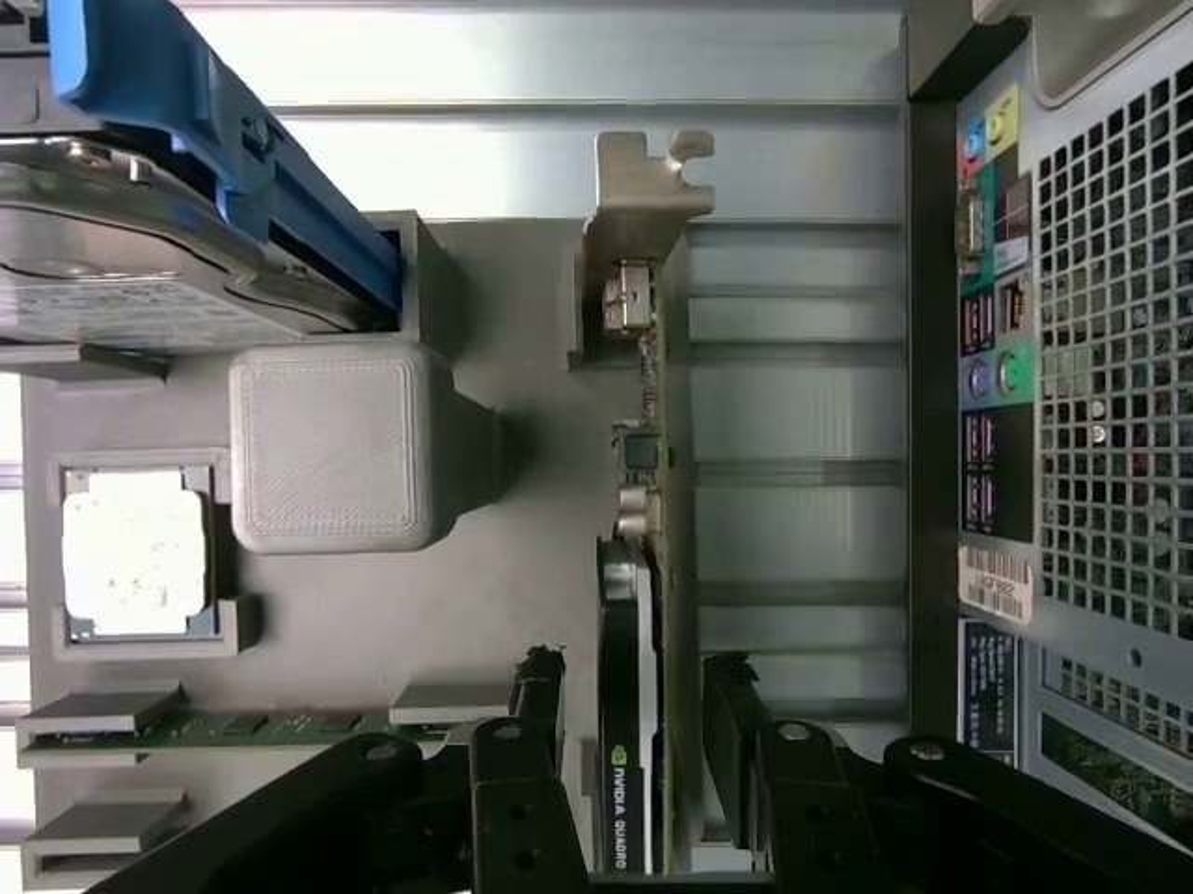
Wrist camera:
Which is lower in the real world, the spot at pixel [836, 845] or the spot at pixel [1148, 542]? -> spot at pixel [1148, 542]
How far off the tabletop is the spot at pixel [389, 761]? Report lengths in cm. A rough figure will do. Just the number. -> 15
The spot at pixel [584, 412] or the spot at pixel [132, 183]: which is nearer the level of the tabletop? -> spot at pixel [584, 412]
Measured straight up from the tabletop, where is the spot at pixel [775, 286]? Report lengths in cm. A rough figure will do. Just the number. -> 0
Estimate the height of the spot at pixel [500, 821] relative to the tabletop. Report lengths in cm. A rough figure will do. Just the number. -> 16
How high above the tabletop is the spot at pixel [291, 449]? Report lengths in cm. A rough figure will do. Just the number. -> 14
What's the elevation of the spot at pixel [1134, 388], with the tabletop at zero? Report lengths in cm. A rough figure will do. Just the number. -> 9
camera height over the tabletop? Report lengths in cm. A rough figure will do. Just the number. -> 24
